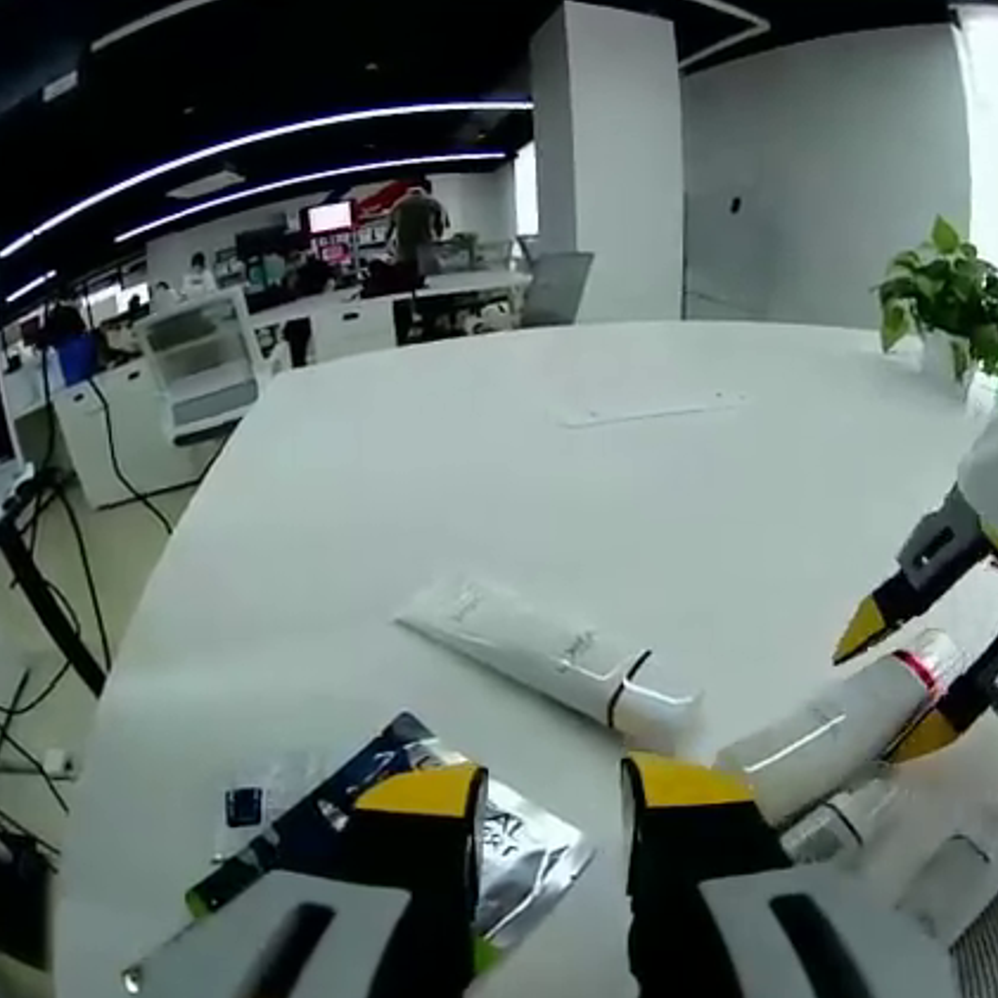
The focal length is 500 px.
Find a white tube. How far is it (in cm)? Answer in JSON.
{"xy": [617, 686], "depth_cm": 22.6}
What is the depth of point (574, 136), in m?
2.213
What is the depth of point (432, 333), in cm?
261.0
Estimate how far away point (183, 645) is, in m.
0.288
